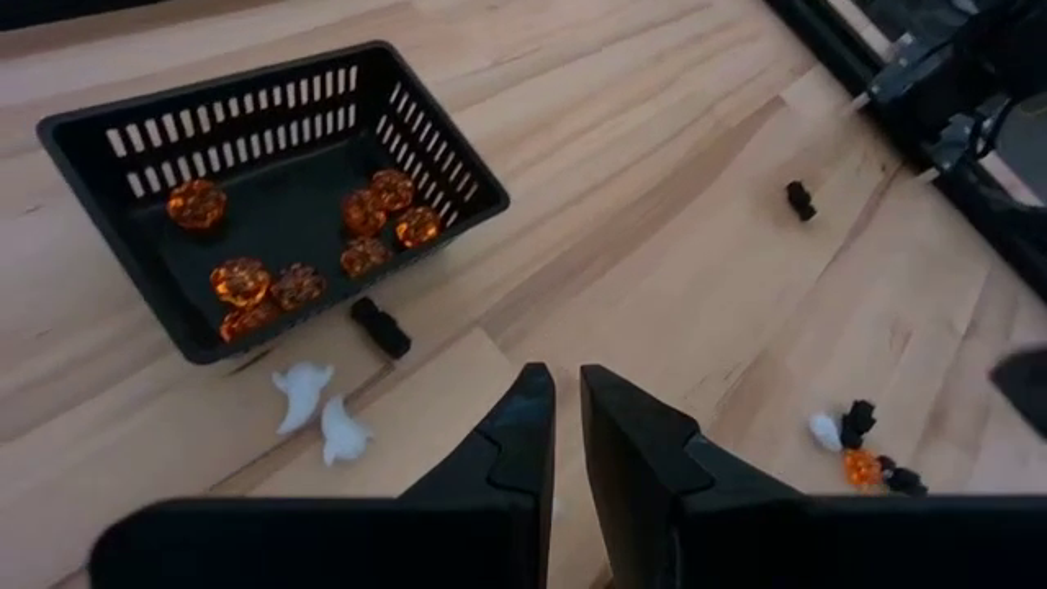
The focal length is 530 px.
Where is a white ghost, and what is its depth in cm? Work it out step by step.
Pixel: (303, 382)
Opposite edges: (301, 362), (307, 420)
Span in the image = √((307 − 301)² + (420 − 362)²) = 58 px
Real span ≈ 2.6 cm
Depth = focal length × real span / span in the image = 530 × 2.6 / 58 = 23.8 cm
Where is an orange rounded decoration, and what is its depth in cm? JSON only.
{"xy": [241, 278], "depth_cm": 23.9}
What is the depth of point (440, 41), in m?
0.369
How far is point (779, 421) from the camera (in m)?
0.349
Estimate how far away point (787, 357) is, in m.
0.377
